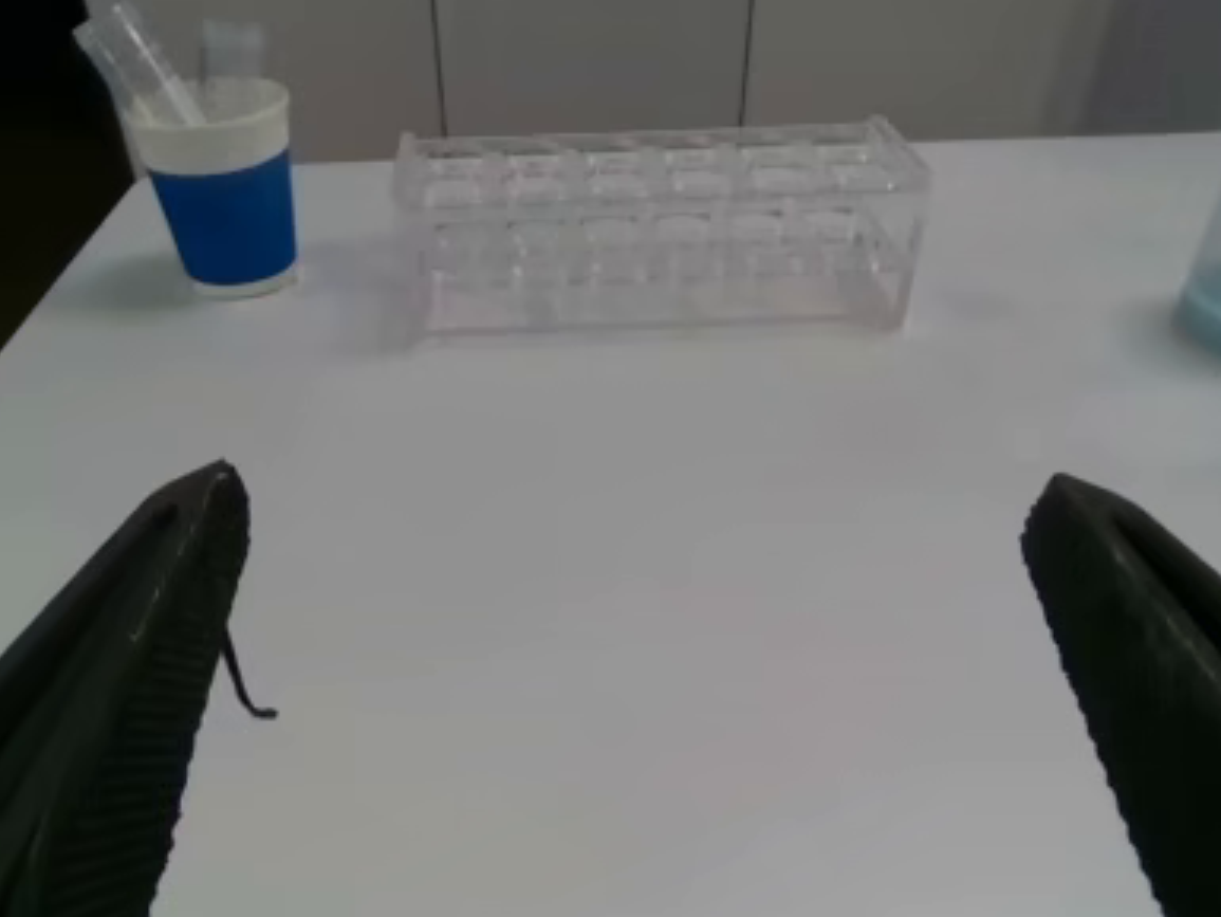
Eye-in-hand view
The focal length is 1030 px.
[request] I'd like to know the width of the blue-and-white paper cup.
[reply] 66 mm.
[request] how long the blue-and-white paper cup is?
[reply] 102 mm.
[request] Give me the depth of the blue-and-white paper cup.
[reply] 481 mm.
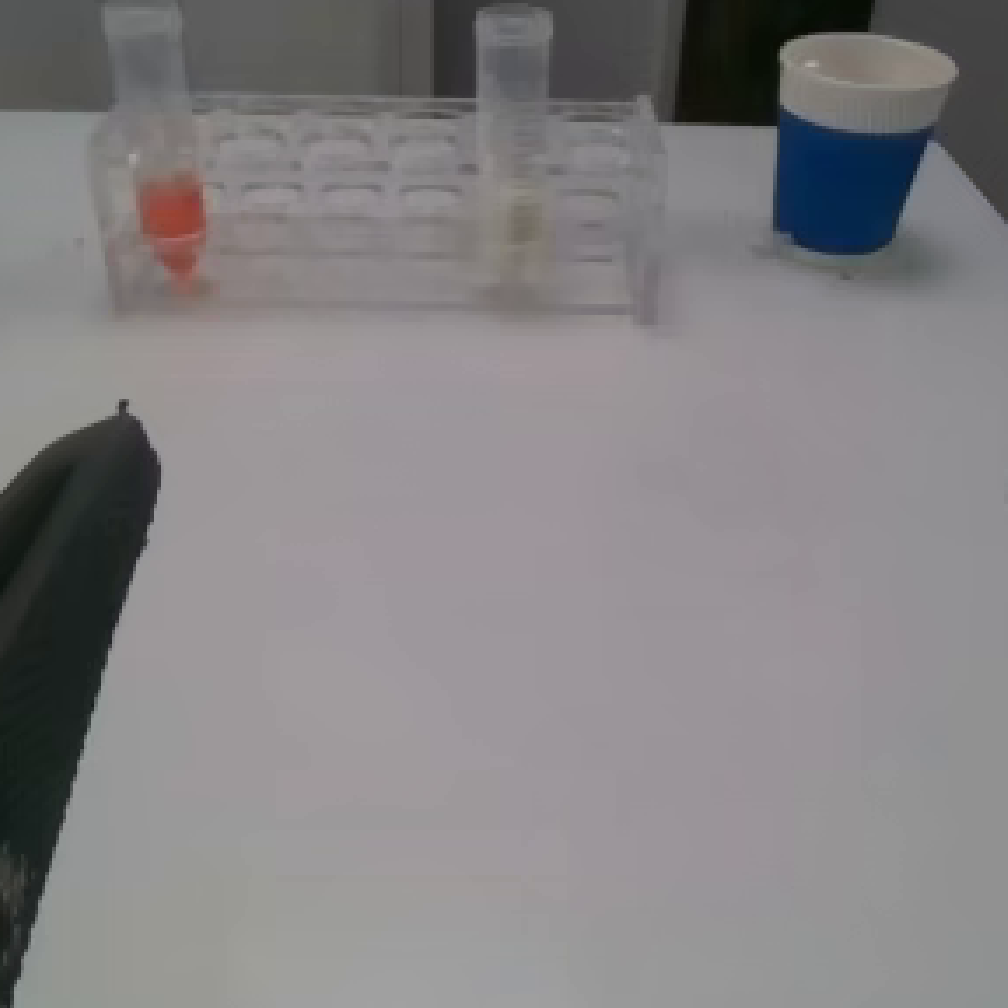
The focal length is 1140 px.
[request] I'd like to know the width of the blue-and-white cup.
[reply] 65 mm.
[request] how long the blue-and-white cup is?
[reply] 102 mm.
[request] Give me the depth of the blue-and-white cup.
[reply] 529 mm.
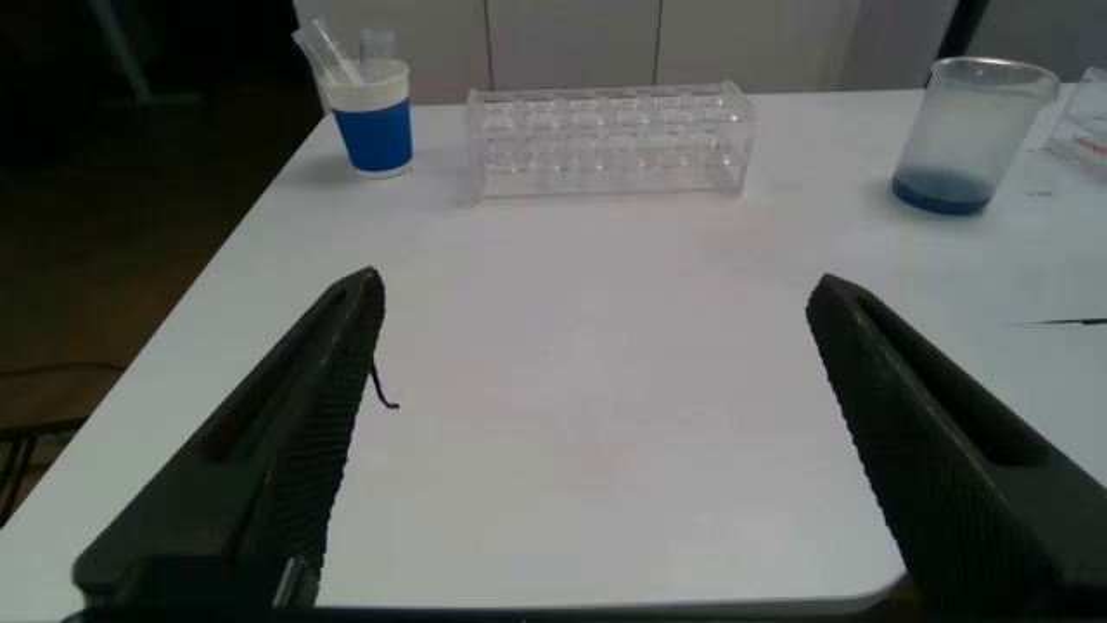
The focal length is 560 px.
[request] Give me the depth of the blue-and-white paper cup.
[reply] 483 mm.
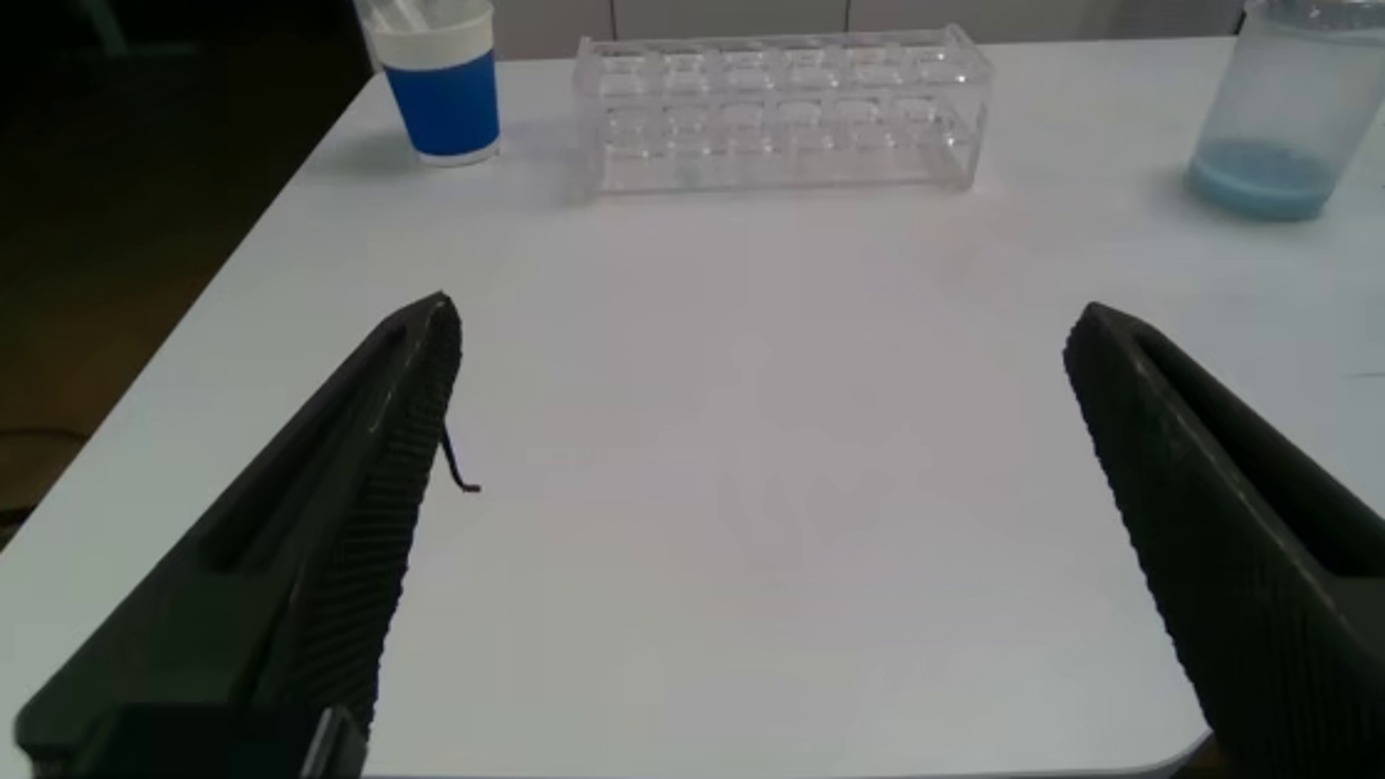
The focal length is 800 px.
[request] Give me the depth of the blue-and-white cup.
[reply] 481 mm.
